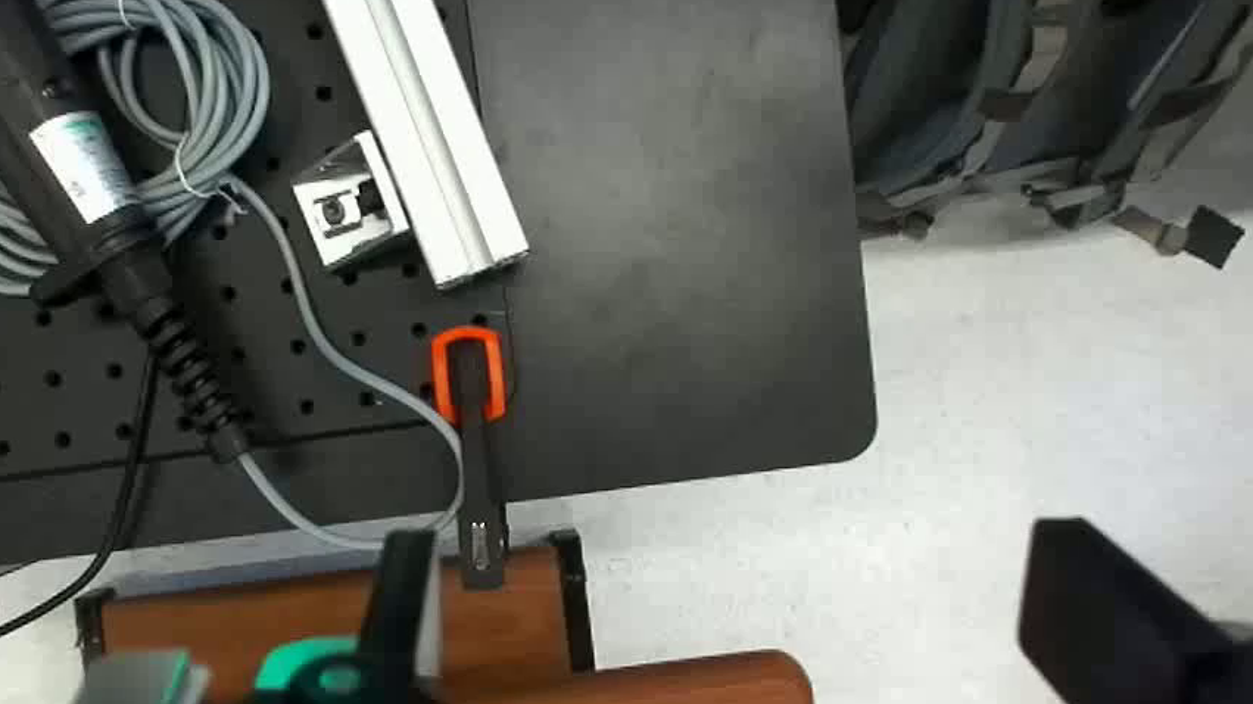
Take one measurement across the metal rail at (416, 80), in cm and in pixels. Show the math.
Actual size ≈ 4.1 cm
Edges: (363, 102), (459, 64)
Size in the image = √((459 - 363)² + (102 - 64)²) = 103 px
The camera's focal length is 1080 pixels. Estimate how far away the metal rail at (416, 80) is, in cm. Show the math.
Depth = focal length × actual size / size in the image = 1080 × 4.1 / 103 = 43.0 cm
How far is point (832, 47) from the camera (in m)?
0.47
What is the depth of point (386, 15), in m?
0.43
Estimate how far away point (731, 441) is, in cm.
47.7
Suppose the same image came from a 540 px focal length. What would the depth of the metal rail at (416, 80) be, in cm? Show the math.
Depth = focal length × actual size / size in the image = 540 × 4.1 / 103 = 21.5 cm
